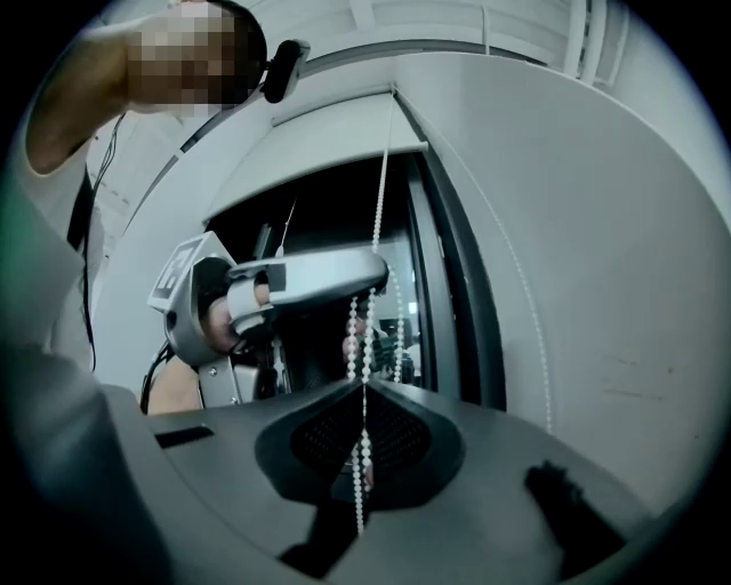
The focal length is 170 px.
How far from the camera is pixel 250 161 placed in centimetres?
53.4

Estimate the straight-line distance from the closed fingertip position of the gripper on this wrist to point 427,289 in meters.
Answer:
0.205

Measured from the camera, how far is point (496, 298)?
0.643ft

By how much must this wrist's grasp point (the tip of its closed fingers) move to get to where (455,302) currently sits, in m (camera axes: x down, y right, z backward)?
(-0.039, 0.145, -0.144)

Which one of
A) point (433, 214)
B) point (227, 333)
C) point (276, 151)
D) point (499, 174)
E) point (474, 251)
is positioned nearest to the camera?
point (227, 333)

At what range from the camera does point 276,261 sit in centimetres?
9.4

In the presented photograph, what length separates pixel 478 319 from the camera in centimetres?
19.9

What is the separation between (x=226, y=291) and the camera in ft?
0.322

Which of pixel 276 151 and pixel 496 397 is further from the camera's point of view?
pixel 276 151

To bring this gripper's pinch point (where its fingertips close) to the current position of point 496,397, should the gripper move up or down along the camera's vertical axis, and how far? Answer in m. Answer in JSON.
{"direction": "down", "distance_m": 0.073}

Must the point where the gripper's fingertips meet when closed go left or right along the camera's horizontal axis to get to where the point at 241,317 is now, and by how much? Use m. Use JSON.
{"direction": "left", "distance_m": 0.066}

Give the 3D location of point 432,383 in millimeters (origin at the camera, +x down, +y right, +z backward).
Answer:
(142, 104, -245)

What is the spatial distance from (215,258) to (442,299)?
0.273m

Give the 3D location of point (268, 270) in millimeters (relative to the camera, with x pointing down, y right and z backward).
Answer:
(-13, -56, -92)

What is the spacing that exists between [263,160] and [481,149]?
70.6 cm

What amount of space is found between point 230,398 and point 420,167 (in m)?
0.519

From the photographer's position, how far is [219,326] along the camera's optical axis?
0.293ft

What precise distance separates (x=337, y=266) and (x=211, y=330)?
93mm

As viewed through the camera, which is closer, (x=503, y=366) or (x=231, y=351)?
(x=231, y=351)

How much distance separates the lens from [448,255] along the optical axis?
27.3 cm

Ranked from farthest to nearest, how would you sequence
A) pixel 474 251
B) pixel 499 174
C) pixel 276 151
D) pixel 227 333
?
pixel 276 151, pixel 474 251, pixel 499 174, pixel 227 333

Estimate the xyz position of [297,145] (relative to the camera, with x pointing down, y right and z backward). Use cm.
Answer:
(-51.8, -24.1, -47.3)

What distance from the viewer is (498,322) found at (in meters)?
0.190

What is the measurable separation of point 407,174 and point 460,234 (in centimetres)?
24.0

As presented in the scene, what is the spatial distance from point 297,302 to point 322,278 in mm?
19

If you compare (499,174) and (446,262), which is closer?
(499,174)

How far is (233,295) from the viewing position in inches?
3.55
